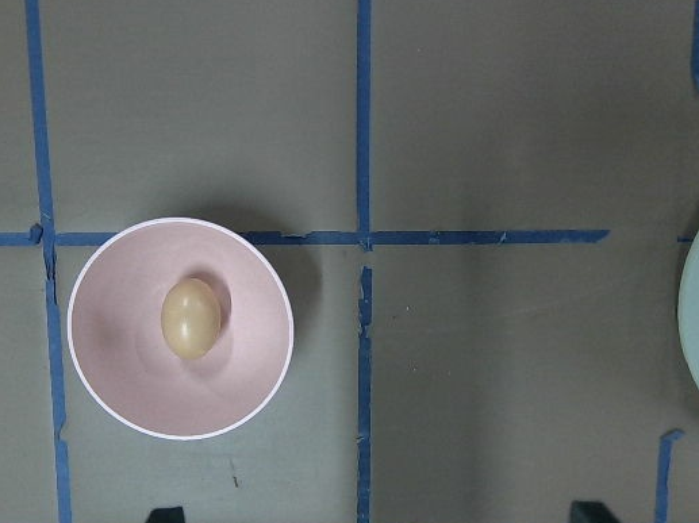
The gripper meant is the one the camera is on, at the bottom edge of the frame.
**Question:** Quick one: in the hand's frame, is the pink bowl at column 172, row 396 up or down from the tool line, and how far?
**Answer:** down by 4.7 centimetres

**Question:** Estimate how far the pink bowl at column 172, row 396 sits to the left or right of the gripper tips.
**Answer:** left by 12.4 centimetres

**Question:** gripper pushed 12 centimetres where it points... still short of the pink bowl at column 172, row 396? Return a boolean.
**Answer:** true

